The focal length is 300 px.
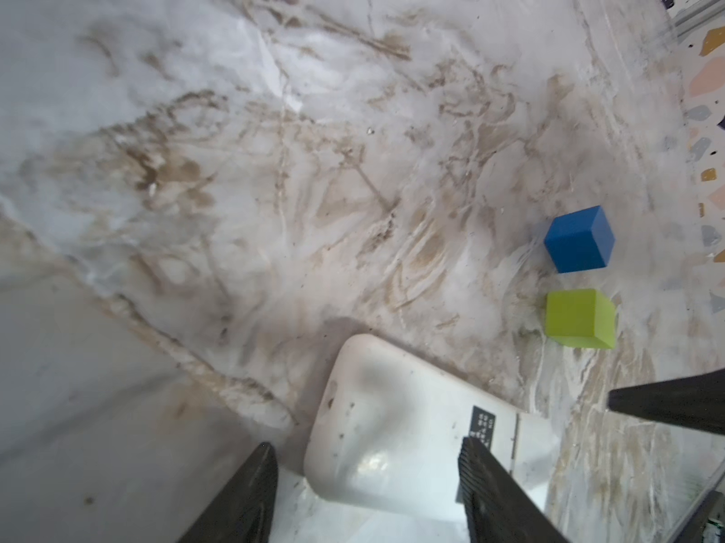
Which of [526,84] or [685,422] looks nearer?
[685,422]

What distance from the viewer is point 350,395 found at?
0.343 feet

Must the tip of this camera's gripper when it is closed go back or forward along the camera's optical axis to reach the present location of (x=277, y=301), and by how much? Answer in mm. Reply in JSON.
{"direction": "forward", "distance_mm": 20}

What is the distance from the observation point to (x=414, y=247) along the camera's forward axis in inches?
5.99

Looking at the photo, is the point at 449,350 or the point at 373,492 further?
the point at 449,350

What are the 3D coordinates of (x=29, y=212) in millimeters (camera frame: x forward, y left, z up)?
(81, 86, 14)

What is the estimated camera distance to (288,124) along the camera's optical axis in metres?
0.124

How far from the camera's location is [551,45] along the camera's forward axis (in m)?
0.267

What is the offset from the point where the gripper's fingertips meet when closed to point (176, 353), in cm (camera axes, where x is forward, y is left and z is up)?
(0.2, 5.8, 3.1)

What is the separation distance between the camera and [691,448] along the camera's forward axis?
357mm

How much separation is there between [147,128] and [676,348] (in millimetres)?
543

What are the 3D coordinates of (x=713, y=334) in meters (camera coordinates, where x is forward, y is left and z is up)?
(0.484, -0.572, -0.095)

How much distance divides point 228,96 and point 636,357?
392 millimetres

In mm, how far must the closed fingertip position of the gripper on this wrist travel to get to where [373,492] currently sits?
20

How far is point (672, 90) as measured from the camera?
501 mm

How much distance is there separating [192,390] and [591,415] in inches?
10.91

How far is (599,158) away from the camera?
0.299m

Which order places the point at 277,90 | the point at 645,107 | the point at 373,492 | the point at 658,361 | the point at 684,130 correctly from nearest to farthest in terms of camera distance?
the point at 373,492 → the point at 277,90 → the point at 658,361 → the point at 645,107 → the point at 684,130

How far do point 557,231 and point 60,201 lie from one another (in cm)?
25.9

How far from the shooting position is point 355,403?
104 millimetres

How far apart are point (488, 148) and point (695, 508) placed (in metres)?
0.465

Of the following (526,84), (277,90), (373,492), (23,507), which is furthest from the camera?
(526,84)

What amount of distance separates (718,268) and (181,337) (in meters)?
0.837

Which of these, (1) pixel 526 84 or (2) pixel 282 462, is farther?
(1) pixel 526 84

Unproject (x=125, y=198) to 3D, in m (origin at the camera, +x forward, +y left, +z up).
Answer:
(0.093, 0.070, 0.020)

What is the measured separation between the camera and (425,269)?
15.4 cm

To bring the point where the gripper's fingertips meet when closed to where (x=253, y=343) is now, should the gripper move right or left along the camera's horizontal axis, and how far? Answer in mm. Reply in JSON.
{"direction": "left", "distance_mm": 39}
